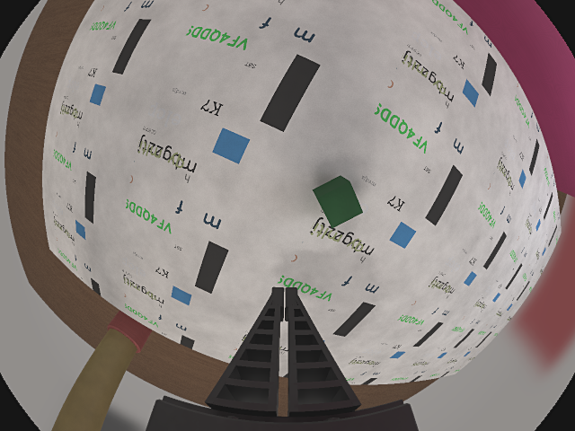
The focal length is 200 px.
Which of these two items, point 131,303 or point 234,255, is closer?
point 234,255

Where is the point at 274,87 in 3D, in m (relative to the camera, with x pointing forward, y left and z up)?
(0.157, 0.012, 0.114)

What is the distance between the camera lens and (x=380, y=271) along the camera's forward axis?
0.224 m

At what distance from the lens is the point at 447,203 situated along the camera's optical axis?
19.4 cm

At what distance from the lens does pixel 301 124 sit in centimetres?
16.9

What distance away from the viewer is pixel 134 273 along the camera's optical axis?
0.227 m

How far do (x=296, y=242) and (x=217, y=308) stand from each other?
145 millimetres

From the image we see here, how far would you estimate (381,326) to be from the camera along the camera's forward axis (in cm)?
26.3

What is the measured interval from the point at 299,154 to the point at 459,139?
19.4cm

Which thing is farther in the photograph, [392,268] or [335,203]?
[392,268]

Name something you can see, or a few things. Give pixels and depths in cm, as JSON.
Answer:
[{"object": "cube", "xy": [338, 200], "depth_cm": 16.2}]

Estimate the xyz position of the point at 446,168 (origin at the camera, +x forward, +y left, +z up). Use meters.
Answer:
(0.180, -0.183, 0.054)

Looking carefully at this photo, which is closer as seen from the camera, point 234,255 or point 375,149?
point 375,149

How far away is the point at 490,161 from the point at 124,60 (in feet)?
1.572

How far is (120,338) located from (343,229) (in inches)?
17.57

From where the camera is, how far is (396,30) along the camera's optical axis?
12.8 cm

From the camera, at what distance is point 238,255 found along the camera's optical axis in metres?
0.214

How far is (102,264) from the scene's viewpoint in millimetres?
225
